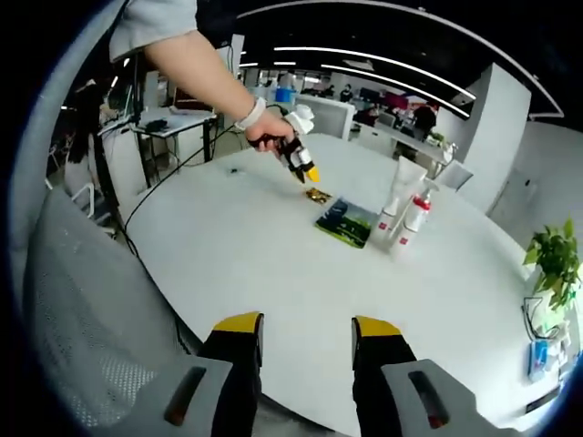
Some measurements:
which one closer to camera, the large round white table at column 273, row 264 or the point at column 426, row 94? the large round white table at column 273, row 264
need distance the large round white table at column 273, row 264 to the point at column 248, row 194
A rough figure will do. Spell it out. two hundred nineteen millimetres
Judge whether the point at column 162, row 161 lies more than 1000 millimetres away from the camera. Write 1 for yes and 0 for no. 1
